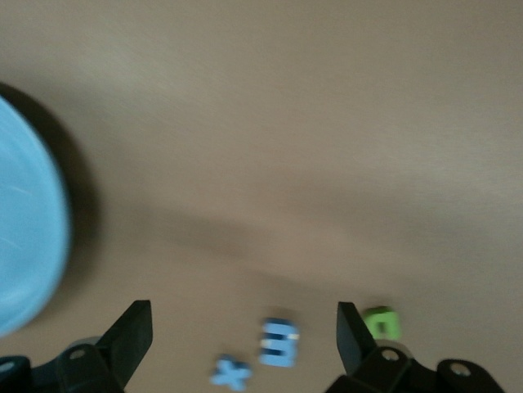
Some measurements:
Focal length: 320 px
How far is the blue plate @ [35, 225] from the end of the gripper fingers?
Measured at the fingertips, my distance to the blue plate @ [35, 225] is 17.8 centimetres.
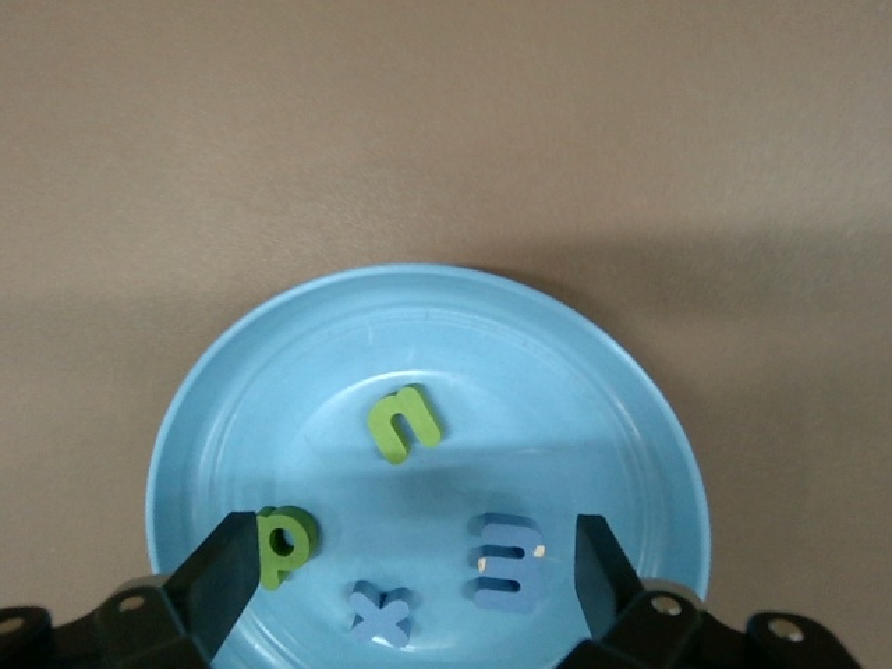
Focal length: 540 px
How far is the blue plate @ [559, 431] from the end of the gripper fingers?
Measured at the fingertips, my distance to the blue plate @ [559, 431] is 6.8 centimetres.
